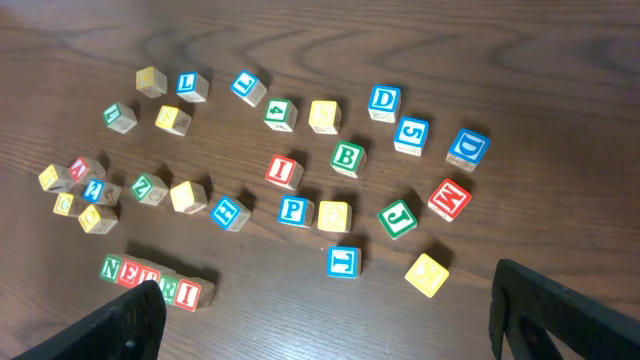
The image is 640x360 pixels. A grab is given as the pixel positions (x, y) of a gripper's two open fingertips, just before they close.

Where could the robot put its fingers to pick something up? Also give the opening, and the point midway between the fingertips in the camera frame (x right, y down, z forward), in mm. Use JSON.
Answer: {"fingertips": [[291, 234], [307, 192]], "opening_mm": 51, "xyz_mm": [-20, 41, 381]}

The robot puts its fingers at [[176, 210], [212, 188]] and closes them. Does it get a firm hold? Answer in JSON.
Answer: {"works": true}

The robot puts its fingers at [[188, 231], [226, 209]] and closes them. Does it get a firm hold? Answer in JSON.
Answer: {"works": false, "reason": "misses"}

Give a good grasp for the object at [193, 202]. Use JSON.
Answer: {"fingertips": [[169, 207], [218, 189]]}

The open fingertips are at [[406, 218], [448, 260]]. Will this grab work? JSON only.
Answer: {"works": false, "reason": "finger_hits_object"}

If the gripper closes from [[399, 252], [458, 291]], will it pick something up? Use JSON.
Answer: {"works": true}

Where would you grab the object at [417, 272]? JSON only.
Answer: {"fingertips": [[405, 257], [448, 292]]}

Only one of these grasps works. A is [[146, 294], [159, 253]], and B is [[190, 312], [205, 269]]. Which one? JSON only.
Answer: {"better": "A", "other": "off_balance"}

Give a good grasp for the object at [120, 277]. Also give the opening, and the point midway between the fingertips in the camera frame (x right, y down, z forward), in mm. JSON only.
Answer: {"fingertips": [[159, 283], [167, 258]], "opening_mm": 32, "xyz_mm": [-196, 118, 414]}

